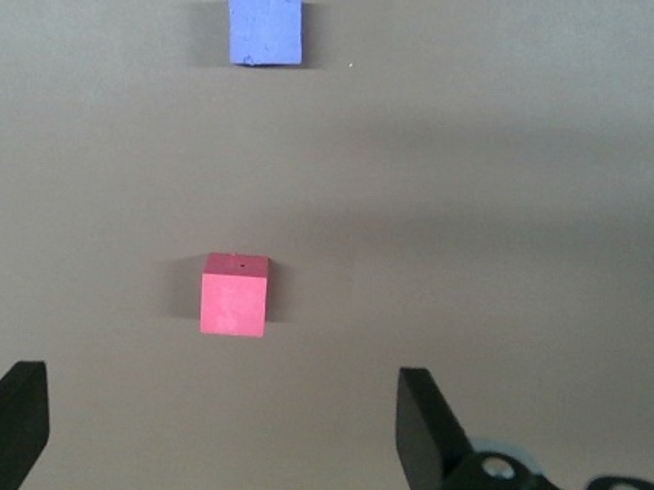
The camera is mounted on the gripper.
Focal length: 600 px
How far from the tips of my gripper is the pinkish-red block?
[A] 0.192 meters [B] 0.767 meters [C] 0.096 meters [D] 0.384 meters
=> D
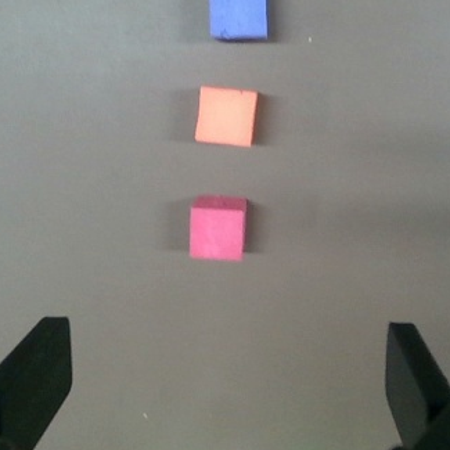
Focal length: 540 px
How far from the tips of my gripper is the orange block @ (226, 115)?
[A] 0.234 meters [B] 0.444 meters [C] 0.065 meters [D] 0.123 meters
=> B
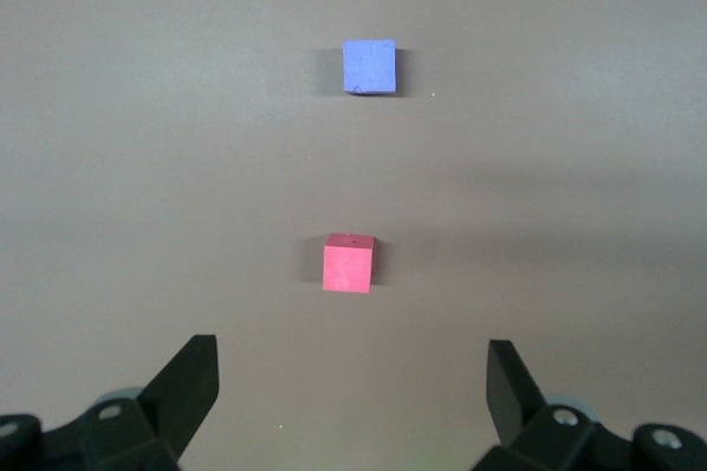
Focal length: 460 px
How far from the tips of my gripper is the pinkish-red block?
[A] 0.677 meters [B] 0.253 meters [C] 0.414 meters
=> C
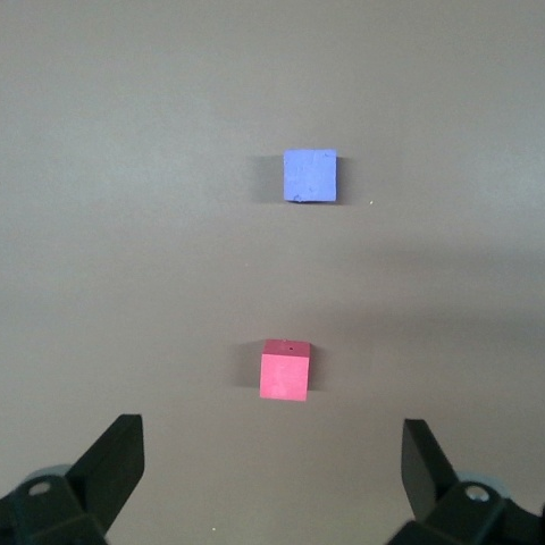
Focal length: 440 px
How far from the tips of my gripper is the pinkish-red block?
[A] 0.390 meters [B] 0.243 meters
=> A
